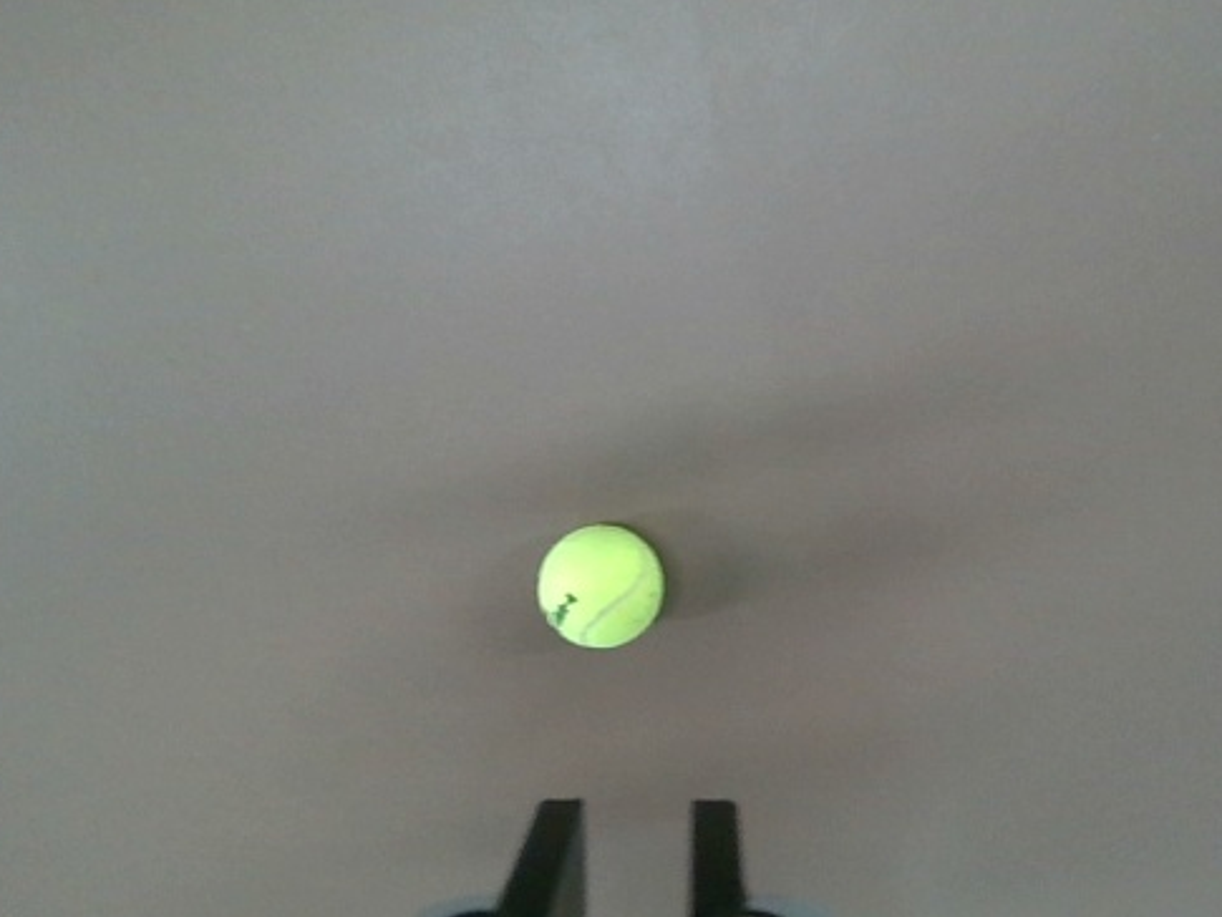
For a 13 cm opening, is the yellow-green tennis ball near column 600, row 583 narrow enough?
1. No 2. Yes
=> 2
